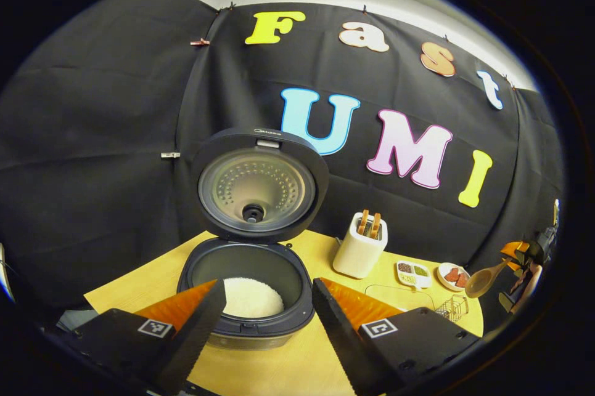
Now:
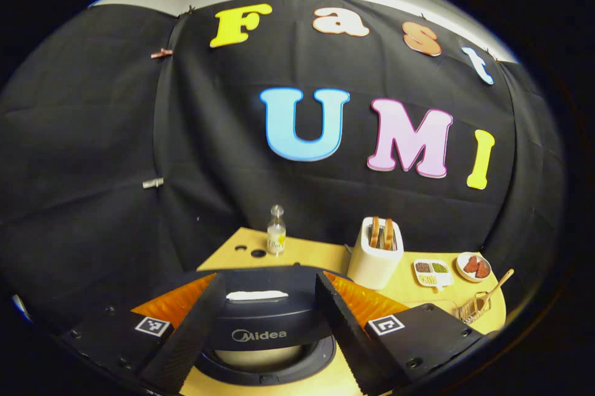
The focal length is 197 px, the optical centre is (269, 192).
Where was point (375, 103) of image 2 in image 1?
[382, 113]
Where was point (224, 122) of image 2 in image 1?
[246, 111]
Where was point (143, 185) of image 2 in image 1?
[162, 155]
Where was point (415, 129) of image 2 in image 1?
[415, 141]
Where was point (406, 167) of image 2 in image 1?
[402, 174]
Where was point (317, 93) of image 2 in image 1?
[332, 98]
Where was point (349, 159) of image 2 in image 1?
[350, 159]
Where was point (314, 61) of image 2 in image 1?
[334, 69]
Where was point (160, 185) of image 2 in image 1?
[176, 158]
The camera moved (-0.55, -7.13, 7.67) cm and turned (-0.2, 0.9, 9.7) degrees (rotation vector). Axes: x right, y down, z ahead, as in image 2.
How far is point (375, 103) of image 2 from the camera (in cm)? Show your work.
Same point in image 1: (382, 113)
Lens distortion: too large to triangulate
Depth by eye ~ 56.3 cm
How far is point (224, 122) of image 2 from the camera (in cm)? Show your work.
Same point in image 1: (246, 111)
Lens distortion: too large to triangulate
Depth by eye ~ 73.2 cm
